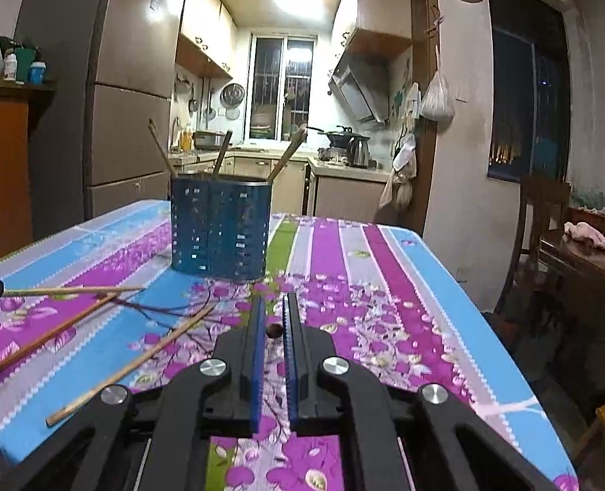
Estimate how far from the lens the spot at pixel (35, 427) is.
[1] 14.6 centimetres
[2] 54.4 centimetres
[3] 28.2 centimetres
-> [1]
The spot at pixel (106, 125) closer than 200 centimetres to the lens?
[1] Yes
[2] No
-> [1]
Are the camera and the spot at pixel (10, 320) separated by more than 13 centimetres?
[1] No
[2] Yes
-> [2]
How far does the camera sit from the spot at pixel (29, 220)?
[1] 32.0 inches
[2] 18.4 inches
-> [1]
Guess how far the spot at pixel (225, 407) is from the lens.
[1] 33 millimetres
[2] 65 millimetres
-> [2]
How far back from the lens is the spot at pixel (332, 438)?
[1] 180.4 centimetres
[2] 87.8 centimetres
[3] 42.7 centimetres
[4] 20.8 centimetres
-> [4]
